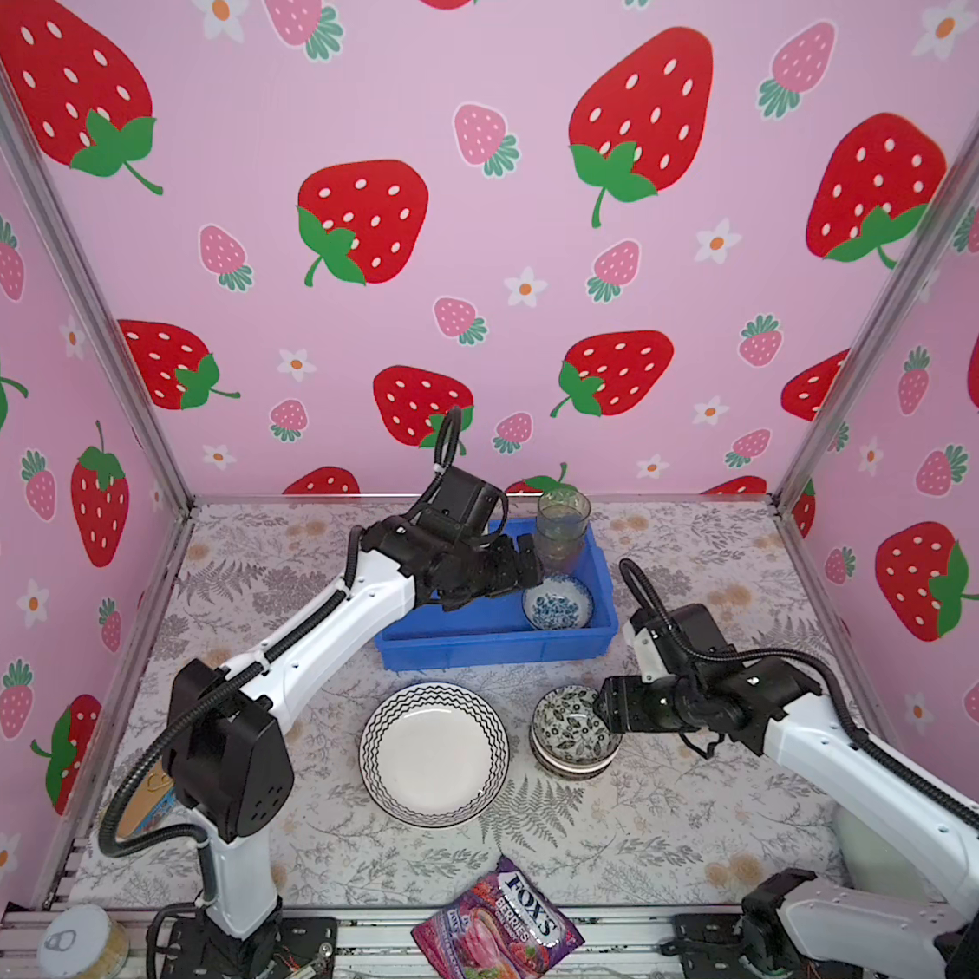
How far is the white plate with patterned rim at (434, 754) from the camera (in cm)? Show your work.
Physical size ~ 20.3 cm
Opposite edges: (381, 807), (487, 701)
Size in pixels = sqrt((487 - 381)**2 + (807 - 701)**2) = 150 px
Focal length ~ 630 px
Depth = focal length * physical size / size in pixels = 630 * 20.3 / 150 = 85.3 cm
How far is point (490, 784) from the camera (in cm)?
85.8
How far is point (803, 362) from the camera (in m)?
1.060
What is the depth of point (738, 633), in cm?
105.0
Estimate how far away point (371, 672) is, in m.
1.004
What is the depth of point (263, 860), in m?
0.602
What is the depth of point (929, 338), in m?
0.916
